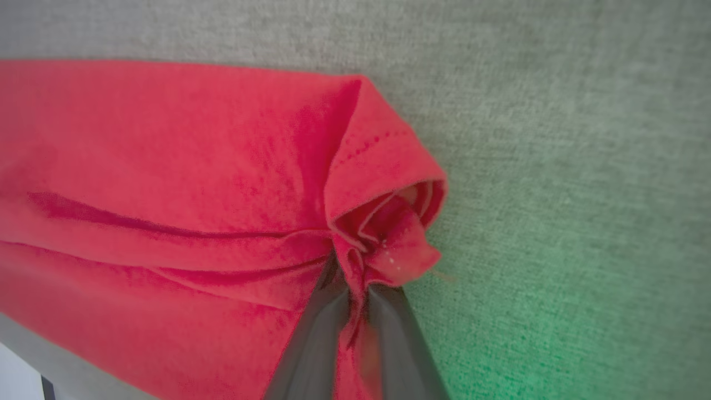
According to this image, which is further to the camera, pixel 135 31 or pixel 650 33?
pixel 135 31

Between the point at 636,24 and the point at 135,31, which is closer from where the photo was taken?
the point at 636,24

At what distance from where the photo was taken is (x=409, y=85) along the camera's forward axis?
0.08 metres

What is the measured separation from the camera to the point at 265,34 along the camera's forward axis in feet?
0.27

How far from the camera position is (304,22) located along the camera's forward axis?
7.8cm

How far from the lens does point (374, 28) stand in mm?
74

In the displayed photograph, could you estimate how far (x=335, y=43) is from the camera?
7.8 centimetres

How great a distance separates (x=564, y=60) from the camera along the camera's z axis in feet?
0.21

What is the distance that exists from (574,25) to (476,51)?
0.071 ft

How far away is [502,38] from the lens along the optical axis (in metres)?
0.07

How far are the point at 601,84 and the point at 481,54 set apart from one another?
0.03 m

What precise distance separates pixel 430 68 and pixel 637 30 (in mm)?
46

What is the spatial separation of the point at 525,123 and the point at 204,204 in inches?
4.41

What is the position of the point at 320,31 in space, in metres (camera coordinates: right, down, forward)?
(-0.010, -0.049, 0.078)

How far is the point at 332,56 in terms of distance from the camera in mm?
79

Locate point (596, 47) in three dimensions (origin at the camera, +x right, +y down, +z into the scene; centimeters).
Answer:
(5.6, -3.6, 6.1)
